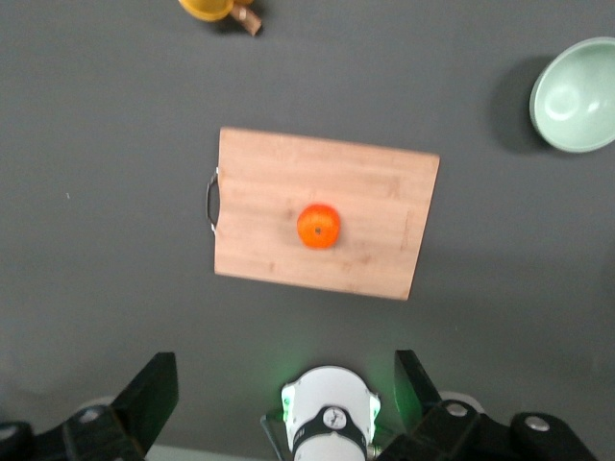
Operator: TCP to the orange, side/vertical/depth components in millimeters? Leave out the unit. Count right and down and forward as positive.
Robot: (23, -50, 376)
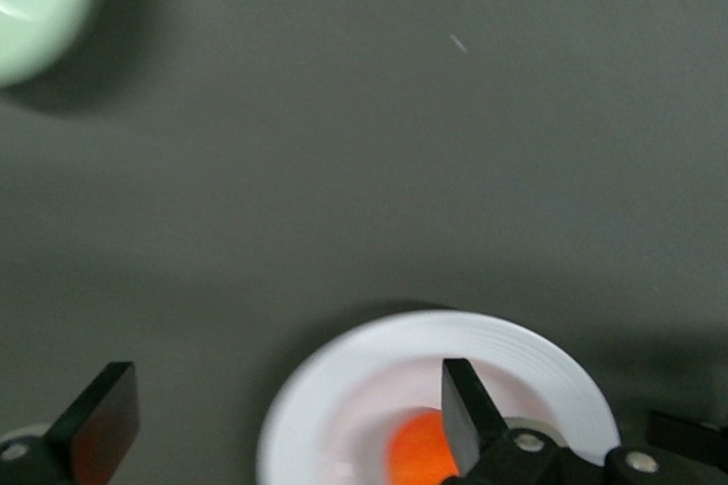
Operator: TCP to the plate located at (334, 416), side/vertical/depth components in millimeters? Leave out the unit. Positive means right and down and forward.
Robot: (17, 97, 170)
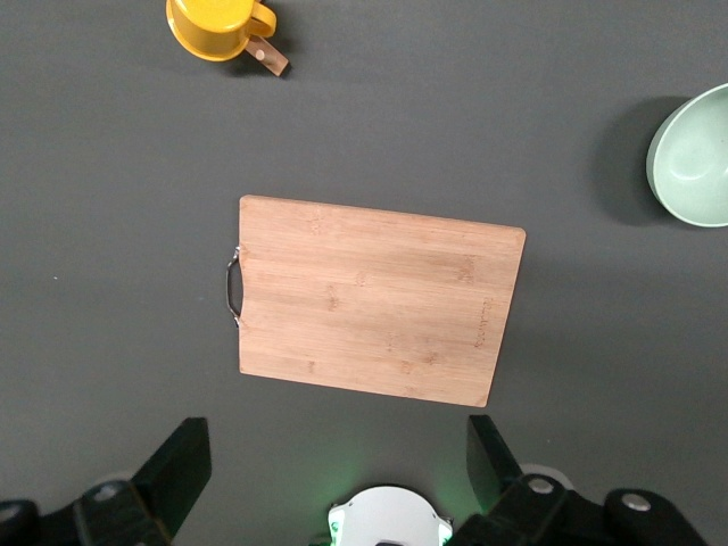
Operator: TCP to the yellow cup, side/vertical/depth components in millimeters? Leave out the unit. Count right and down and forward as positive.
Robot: (-119, -252, 225)
